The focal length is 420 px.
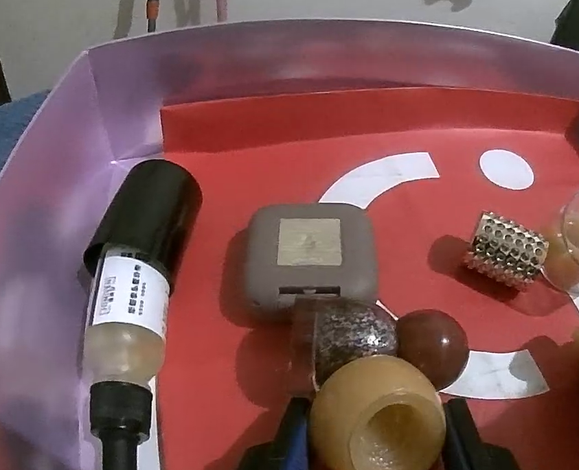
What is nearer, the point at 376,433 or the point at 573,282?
the point at 376,433

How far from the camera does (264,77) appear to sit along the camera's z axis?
20.0cm

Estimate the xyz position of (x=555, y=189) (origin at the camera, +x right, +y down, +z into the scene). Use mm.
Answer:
(144, -30, 200)

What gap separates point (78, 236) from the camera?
16.6cm

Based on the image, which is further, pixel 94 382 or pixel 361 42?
pixel 361 42

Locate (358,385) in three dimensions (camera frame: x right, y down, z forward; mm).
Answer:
(17, 38, 101)

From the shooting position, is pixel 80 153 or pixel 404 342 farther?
pixel 80 153

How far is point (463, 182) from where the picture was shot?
203 mm

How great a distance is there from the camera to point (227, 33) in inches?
7.16

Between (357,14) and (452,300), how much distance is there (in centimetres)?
121.7

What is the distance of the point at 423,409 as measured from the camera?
0.096 m

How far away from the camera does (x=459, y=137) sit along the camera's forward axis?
0.740 feet

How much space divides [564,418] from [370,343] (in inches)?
3.14

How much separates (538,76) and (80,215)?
0.254 metres

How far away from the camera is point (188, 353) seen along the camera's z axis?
0.464 feet

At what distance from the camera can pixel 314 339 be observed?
12.0cm

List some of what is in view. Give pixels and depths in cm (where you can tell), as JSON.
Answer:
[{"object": "dropper bottle", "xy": [134, 305], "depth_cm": 12.7}, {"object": "shallow tray", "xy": [1, 305]}, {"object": "grey square case", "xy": [309, 257], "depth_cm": 14.6}, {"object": "brown ball", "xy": [434, 344], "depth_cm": 11.6}, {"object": "tan round jar", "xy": [376, 426], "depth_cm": 9.9}, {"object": "studded cylinder", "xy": [508, 253], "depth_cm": 14.5}]

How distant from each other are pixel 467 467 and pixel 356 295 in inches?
2.73
